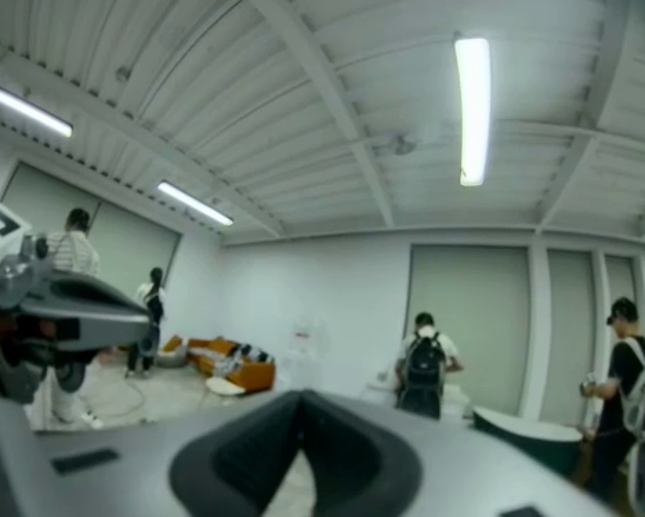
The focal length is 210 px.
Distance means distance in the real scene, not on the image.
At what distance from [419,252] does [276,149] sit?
2230 mm

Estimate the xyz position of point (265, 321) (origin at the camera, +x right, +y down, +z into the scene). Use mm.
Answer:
(-979, 1082, 3377)

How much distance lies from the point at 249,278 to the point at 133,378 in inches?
104.82

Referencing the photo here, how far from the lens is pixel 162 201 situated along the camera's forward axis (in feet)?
10.659

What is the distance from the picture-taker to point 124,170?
233.7 centimetres

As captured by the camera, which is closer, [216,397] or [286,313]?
[216,397]

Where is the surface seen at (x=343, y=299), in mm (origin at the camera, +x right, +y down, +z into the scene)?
(305, 581, 2936)

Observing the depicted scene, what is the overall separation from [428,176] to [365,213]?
3.542 ft

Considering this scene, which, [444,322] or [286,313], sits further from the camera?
[286,313]

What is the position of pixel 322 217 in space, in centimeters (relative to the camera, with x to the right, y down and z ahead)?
(0.4, -64.8, 330.0)

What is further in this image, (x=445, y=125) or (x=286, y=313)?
(x=286, y=313)

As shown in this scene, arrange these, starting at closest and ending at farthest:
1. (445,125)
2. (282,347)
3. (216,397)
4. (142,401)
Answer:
1. (445,125)
2. (142,401)
3. (216,397)
4. (282,347)

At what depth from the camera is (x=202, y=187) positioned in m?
2.806

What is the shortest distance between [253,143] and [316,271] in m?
2.027

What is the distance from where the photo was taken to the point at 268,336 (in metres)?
3.237

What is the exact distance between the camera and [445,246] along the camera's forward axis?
2.682 m

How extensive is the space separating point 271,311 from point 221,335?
4.610 feet

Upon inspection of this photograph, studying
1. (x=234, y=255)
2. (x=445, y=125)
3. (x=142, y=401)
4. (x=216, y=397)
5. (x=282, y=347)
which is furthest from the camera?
(x=234, y=255)

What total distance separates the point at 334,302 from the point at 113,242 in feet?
13.535

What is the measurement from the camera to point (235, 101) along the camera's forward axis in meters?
1.521

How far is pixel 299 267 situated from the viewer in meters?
3.489

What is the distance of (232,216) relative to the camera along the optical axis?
366.6 centimetres

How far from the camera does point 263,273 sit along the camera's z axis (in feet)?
12.519
